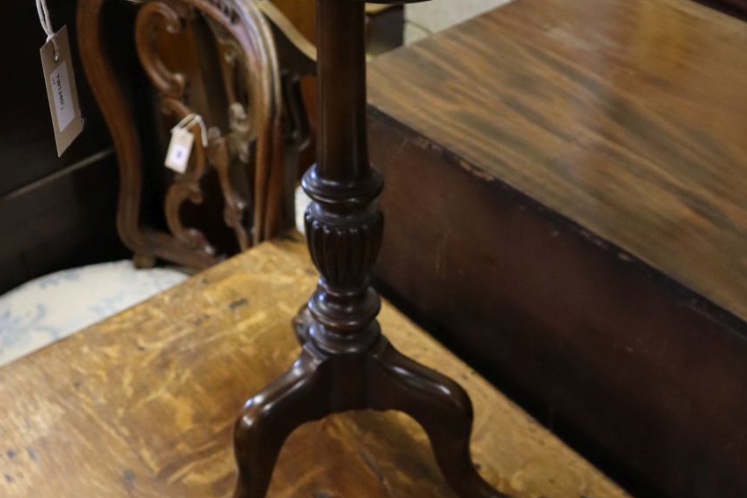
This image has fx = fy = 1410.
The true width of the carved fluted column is 0.063 m.
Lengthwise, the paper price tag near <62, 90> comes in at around 0.094 m.
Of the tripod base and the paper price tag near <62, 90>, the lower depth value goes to the paper price tag.
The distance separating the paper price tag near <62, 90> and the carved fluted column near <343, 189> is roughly 0.245 m.
